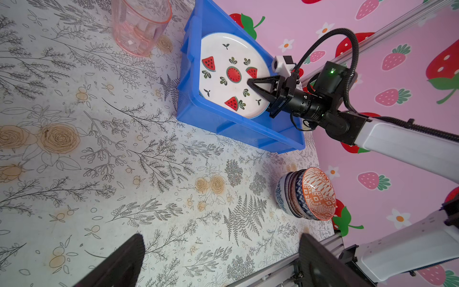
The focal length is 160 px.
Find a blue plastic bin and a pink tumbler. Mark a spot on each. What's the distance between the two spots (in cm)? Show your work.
Blue plastic bin: pixel (236, 129), depth ~ 35.4 cm
Pink tumbler: pixel (140, 24), depth ~ 24.0 cm
Offset in the image plane ~ 20.2 cm
Depth offset = 35.4 - 24.0 = 11.4 cm
Straight-line distance = sqrt(offset in the image plane**2 + depth offset**2) = sqrt(20.2**2 + 11.4**2) = 23.2 cm
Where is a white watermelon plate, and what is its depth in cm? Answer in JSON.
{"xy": [223, 57], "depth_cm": 38.5}
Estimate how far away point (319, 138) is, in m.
0.824
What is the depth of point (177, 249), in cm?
27.0
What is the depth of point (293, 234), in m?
0.487
